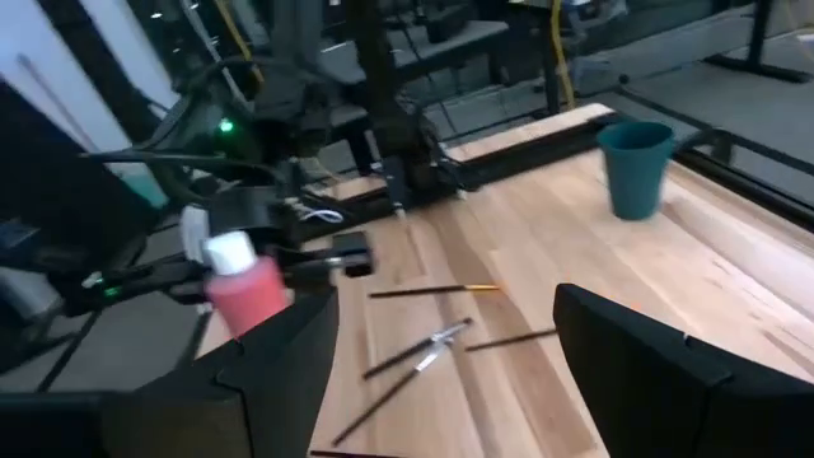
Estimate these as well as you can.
Should the gripper head right in the camera's view if it wants to get sideways closer to the pink paint bottle located at x=244, y=286?
A: no
B: yes
-> A: no
On a round trip from its current spot to the pink paint bottle located at x=244, y=286 and back, does the gripper's return leg head left in the camera view?
A: no
B: yes
-> A: no
